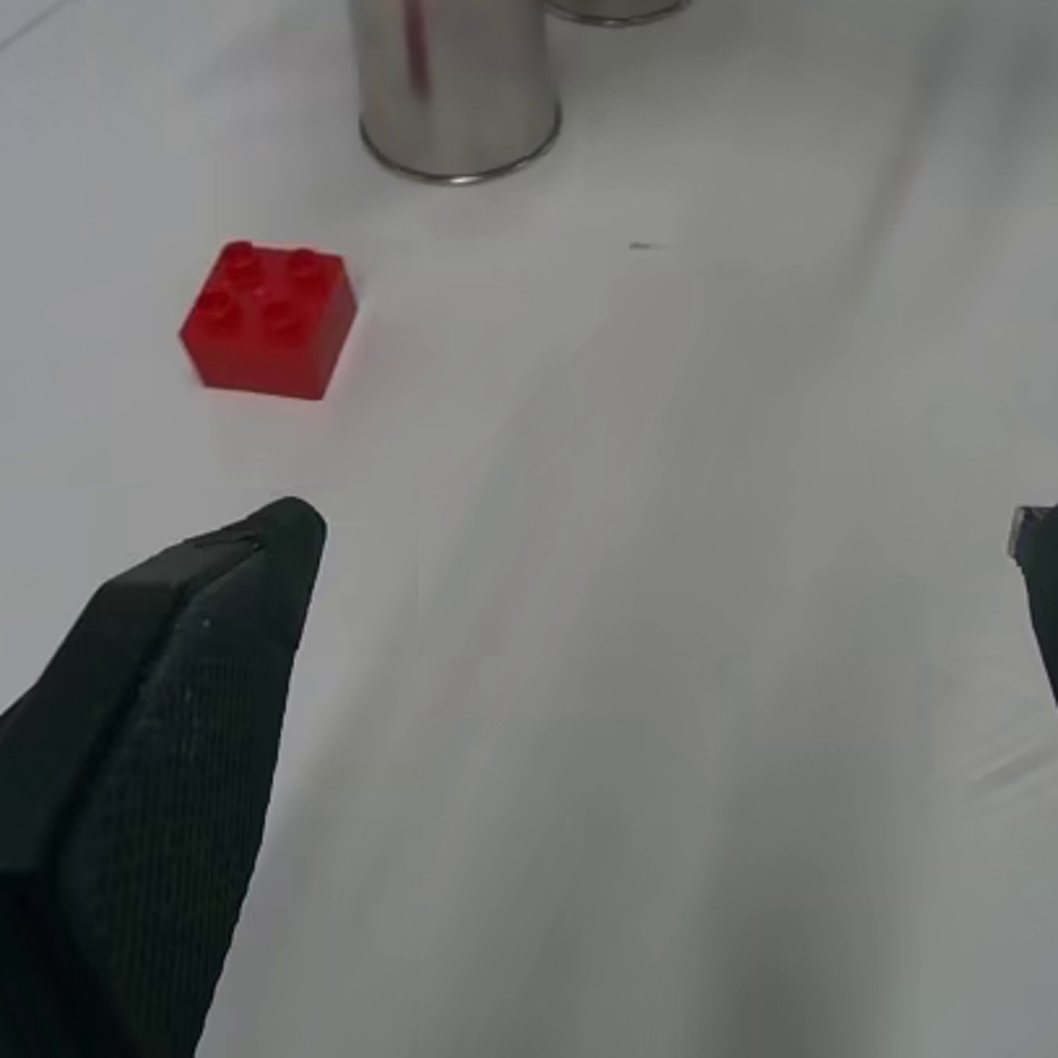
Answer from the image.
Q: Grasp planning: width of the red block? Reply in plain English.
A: Roughly 0.037 m.
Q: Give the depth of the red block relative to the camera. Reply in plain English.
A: Estimated at 0.241 m.
